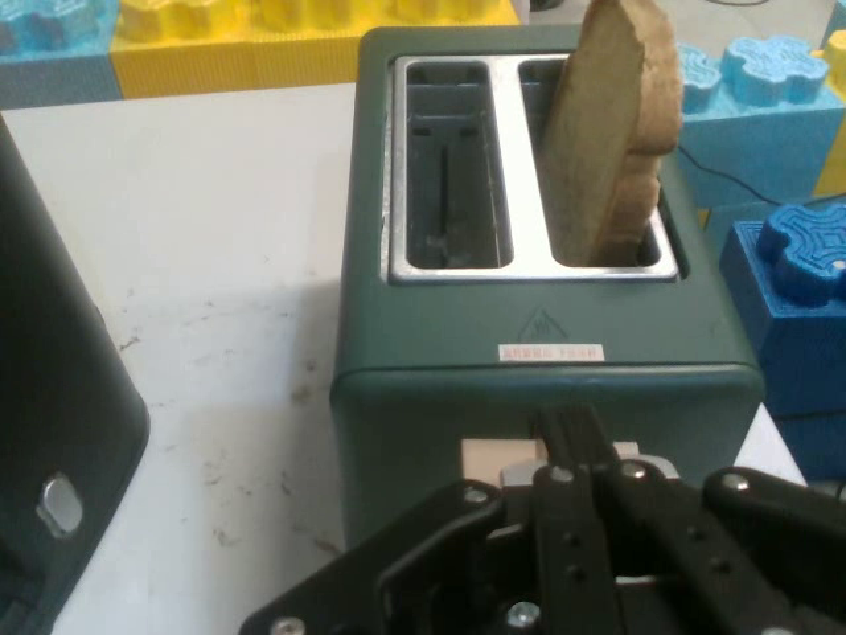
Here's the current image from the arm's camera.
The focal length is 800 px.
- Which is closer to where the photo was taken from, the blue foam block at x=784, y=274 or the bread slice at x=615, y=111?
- It looks like the bread slice is nearer.
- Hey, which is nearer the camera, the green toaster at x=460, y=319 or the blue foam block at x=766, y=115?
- I'd say the green toaster.
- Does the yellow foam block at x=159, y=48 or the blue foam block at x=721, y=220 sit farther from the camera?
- The farther one is the blue foam block.
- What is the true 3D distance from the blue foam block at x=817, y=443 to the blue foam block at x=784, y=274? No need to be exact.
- Straight line: 26 centimetres.
